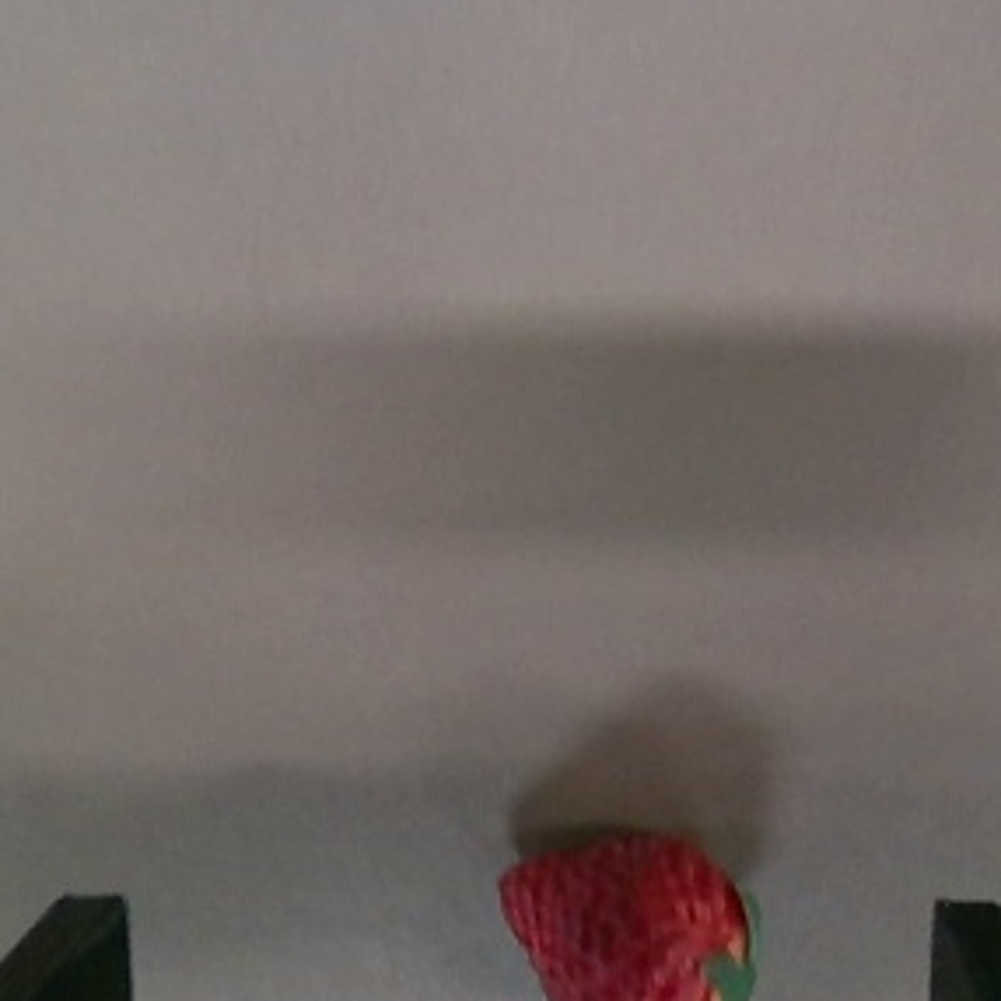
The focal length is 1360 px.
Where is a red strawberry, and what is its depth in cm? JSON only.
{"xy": [635, 929], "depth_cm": 18.7}
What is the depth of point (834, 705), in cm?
19.9
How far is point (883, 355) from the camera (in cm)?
18.3
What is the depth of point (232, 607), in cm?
19.5
